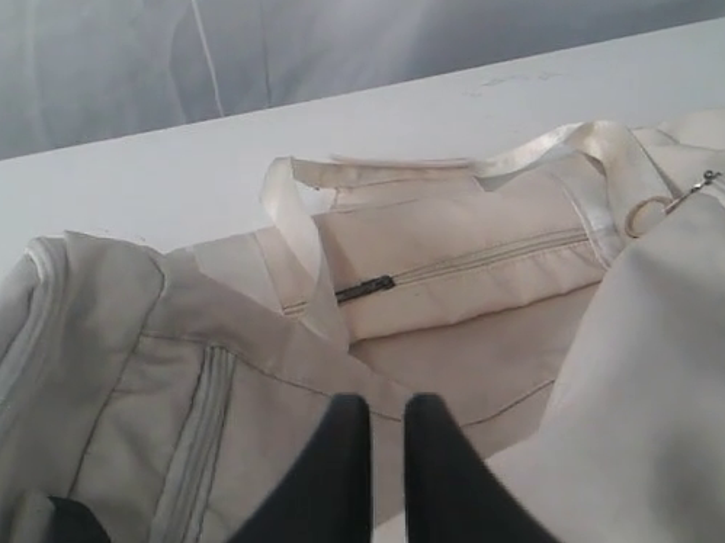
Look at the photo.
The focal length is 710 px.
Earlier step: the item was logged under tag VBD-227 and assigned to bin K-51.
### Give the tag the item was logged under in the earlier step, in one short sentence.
The item was logged under tag VBD-227.

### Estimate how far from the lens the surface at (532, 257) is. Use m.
0.458 meters

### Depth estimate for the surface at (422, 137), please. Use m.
0.596 meters

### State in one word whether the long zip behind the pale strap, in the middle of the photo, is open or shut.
Shut

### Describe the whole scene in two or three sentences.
Pale beige and cream fabric items with zips, seams and a light strap lie on a white surface. A greyish, wrinkled sheet-like backdrop is behind them. Two dark gripper fingers reach in from the bottom edge.

